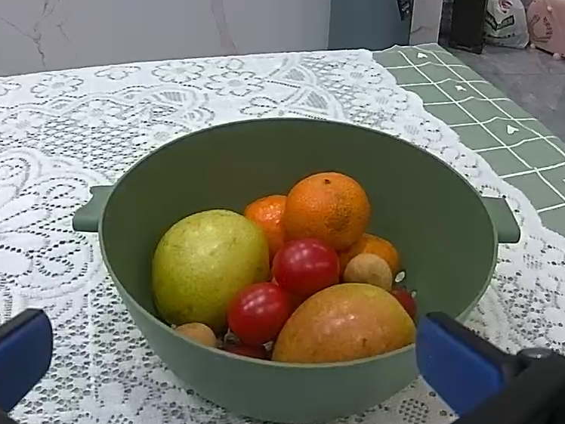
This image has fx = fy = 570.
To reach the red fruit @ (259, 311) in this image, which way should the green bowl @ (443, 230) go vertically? down
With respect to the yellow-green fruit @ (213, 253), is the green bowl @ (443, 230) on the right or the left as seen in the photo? right
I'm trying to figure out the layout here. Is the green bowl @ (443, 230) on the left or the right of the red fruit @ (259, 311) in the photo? right
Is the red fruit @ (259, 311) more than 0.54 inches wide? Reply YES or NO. YES
